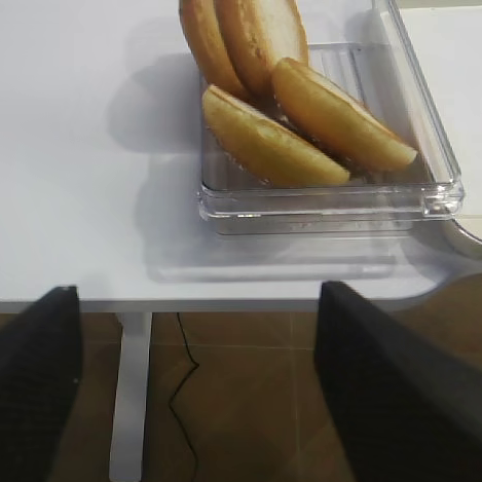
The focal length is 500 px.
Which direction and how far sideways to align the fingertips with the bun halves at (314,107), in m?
Right: 0.065 m.
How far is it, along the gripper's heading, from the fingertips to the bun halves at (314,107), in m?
0.167 m.
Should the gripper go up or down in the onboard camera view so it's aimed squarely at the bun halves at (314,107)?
Up.
